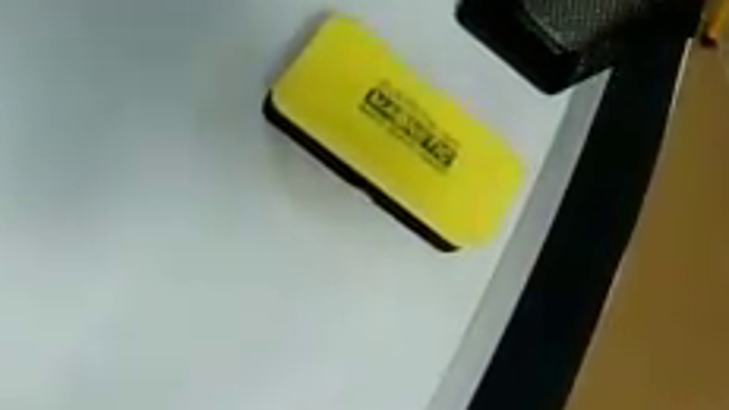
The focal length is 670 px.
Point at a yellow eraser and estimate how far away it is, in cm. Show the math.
Location: (392, 137)
Endpoints: (297, 58), (500, 219)
Span in pixels = √((500 - 297)² + (219 - 58)²) = 259 px
True span ≈ 10.9 cm
Distance from the camera = focal length · true span / span in pixels = 670 · 10.9 / 259 = 28.2 cm
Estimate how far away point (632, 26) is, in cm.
27.2
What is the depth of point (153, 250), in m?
0.249
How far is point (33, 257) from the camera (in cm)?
23.1
